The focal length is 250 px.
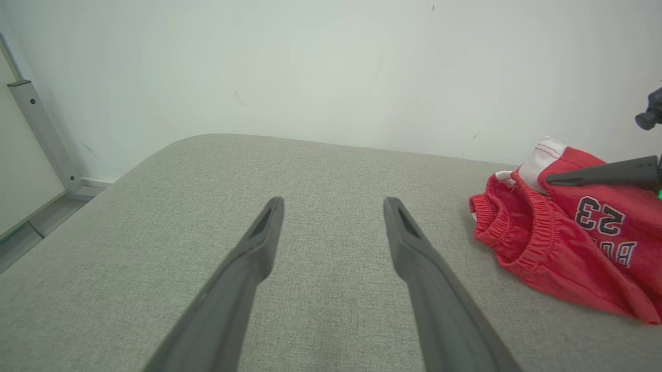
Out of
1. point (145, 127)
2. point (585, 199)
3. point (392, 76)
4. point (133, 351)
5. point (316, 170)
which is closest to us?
point (133, 351)

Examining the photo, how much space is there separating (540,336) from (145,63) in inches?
30.88

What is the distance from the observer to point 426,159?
0.432m

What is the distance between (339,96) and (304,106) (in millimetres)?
83

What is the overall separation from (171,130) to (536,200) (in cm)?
72.1

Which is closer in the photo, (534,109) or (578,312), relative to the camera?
(578,312)

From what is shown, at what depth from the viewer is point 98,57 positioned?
529 mm

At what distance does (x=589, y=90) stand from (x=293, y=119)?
0.677 meters

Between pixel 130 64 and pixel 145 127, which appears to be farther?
pixel 145 127

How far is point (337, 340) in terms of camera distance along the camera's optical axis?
17.8 centimetres

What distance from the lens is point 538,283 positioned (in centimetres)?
21.2

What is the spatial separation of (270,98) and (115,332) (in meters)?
0.509

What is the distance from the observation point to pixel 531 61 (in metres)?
0.508

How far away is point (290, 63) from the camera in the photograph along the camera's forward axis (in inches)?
20.76

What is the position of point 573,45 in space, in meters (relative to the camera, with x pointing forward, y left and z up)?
(0.488, -0.504, 0.310)

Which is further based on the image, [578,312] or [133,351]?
[578,312]

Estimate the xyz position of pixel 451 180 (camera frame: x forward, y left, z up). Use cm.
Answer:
(36.5, -17.7, 2.1)

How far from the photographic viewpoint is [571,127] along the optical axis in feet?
1.888

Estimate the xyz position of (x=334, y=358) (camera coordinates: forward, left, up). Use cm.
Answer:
(16.9, -0.3, -11.3)

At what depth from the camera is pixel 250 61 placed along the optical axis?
528mm

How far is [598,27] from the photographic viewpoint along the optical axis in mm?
468

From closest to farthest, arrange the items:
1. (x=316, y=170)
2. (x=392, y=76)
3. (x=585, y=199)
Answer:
(x=585, y=199) < (x=316, y=170) < (x=392, y=76)

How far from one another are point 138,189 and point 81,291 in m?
0.145
